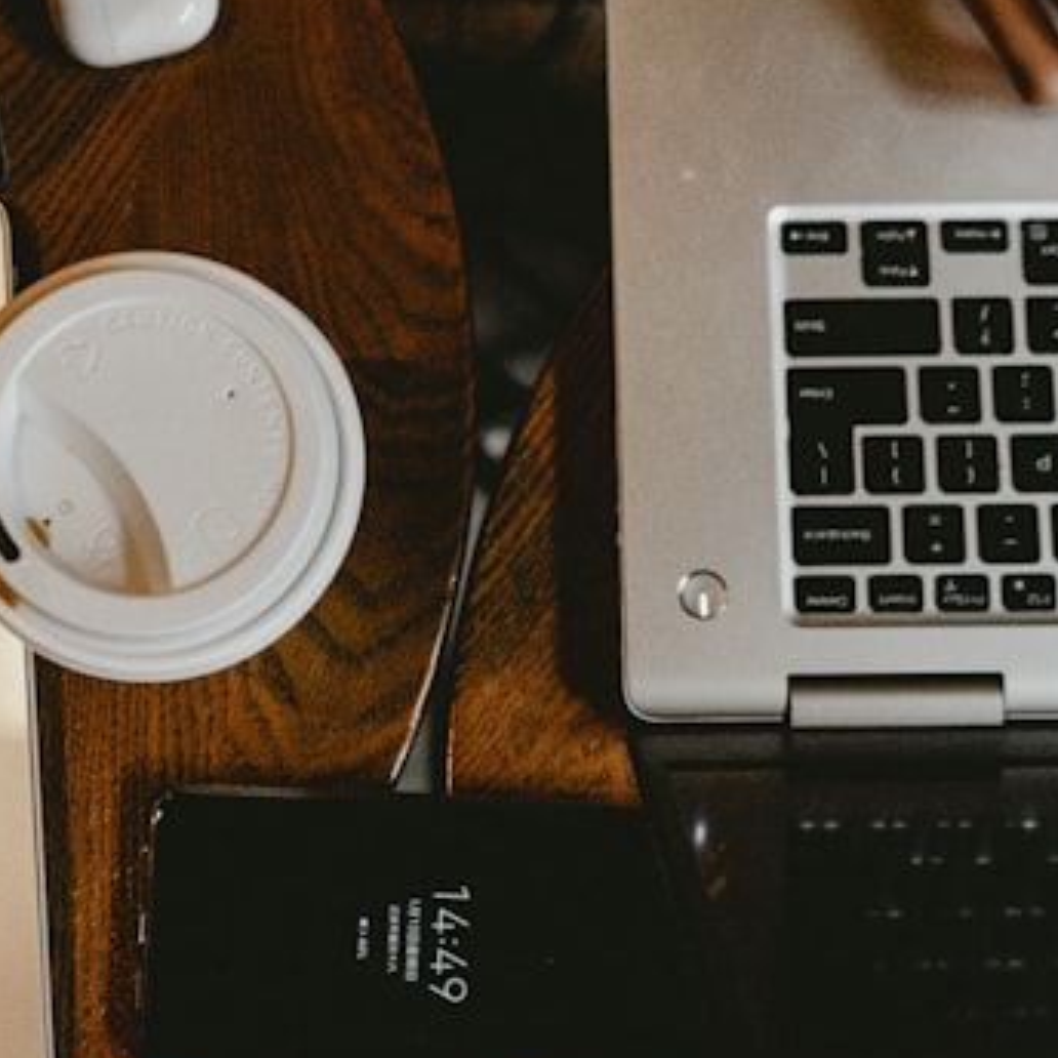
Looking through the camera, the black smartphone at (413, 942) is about 55.6 centimetres away.
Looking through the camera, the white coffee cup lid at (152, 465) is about 53.9 centimetres away.
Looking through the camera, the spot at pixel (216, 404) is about 54.6 centimetres away.
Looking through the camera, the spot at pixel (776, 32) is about 58.3 centimetres away.
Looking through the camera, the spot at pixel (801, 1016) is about 45.6 centimetres away.
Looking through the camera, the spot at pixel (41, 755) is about 57.8 centimetres away.
